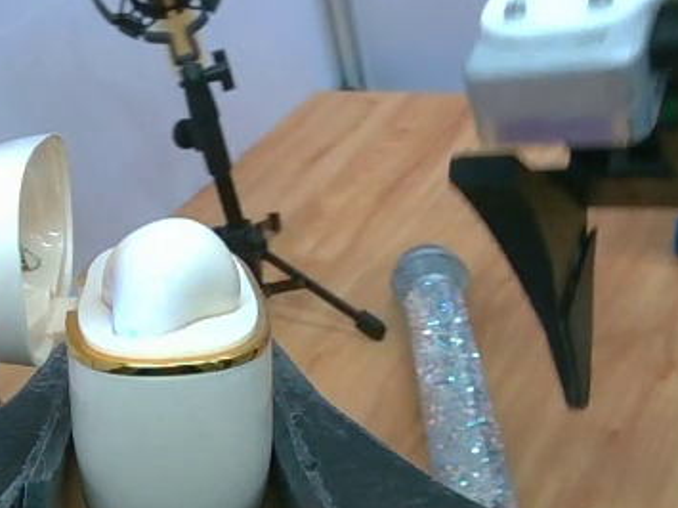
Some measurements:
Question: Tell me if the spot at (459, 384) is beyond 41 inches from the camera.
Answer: No.

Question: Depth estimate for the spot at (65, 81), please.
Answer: Its depth is about 26.3 inches.

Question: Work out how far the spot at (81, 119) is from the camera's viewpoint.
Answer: Roughly 27.1 inches from the viewpoint.

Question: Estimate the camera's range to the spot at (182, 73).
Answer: Looks like 21.5 inches.

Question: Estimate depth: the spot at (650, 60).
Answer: Around 8.1 inches.

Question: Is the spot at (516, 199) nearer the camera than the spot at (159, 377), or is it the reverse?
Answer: The nearer one is the spot at (159, 377).

